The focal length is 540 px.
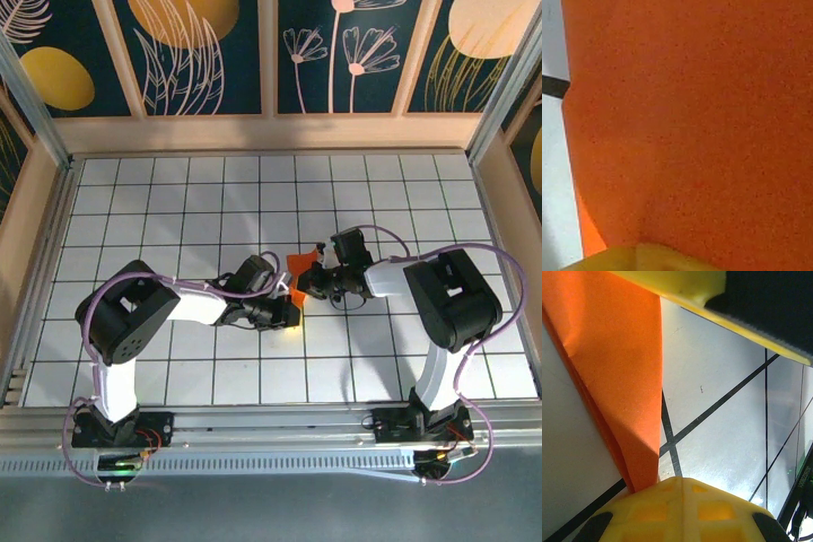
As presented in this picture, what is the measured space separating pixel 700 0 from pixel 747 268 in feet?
0.126

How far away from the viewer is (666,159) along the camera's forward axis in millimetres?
83

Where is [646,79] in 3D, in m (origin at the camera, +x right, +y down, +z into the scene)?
(-0.005, -0.009, 0.081)

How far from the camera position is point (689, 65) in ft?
0.245

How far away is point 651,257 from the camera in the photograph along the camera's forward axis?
0.086 meters

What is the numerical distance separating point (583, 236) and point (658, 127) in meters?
0.036

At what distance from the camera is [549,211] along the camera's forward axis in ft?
0.382

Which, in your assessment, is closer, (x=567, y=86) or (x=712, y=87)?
(x=712, y=87)

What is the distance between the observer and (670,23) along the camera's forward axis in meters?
0.075

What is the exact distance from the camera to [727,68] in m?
0.071

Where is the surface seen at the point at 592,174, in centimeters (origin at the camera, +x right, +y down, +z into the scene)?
(-1.5, 0.7, 9.8)

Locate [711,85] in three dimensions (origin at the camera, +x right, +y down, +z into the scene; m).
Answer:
(0.004, -0.007, 0.073)

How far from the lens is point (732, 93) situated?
2.82 inches

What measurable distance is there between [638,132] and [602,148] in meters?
0.011

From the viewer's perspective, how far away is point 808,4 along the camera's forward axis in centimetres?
6.1

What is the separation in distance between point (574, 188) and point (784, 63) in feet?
0.189

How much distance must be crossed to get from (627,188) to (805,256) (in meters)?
0.032

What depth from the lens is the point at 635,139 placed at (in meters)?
0.087

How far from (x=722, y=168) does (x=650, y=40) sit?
0.021 m
